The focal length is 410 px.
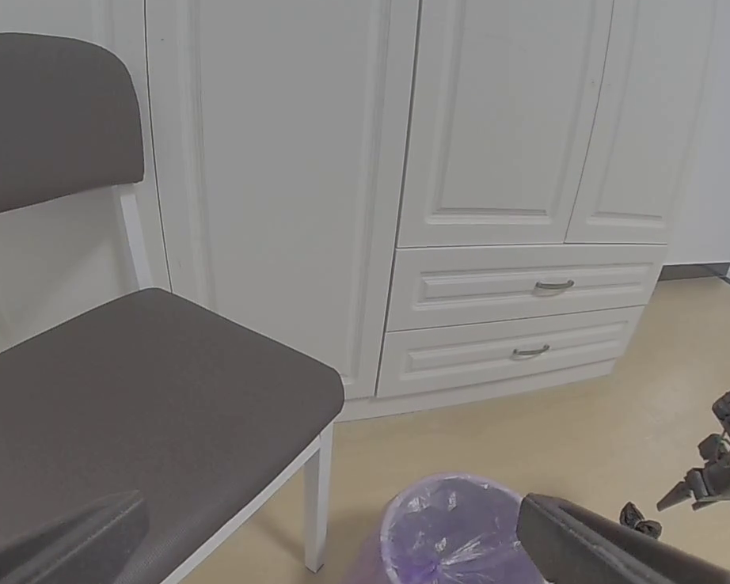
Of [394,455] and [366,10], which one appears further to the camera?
[394,455]

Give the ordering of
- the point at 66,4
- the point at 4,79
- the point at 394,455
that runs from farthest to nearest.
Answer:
1. the point at 394,455
2. the point at 66,4
3. the point at 4,79

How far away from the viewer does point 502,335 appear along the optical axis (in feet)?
3.093

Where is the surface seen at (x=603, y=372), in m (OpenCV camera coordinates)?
(0.738, 0.242, 1.163)

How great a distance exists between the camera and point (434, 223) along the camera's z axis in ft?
2.448

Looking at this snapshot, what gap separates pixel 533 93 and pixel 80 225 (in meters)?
0.803

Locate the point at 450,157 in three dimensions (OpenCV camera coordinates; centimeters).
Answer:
(15.1, -23.3, 69.4)

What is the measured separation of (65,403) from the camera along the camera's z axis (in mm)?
342

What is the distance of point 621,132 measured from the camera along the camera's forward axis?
2.509 ft

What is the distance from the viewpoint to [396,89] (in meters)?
0.610

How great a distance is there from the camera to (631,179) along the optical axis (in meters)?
0.831

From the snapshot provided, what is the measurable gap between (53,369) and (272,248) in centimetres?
39.3

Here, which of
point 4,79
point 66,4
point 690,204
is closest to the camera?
point 4,79

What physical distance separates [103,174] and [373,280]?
0.487 meters

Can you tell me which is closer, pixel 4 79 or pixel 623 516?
pixel 4 79

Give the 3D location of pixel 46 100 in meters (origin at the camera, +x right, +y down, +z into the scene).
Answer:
(-0.369, -0.230, 0.373)

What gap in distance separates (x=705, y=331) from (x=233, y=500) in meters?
2.004

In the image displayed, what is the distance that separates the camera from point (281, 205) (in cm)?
65.1

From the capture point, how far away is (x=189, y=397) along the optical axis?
379mm

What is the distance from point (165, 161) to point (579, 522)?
64.6 centimetres

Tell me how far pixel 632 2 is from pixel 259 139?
766 millimetres

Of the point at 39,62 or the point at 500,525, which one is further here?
the point at 500,525

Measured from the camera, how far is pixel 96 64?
1.366 ft
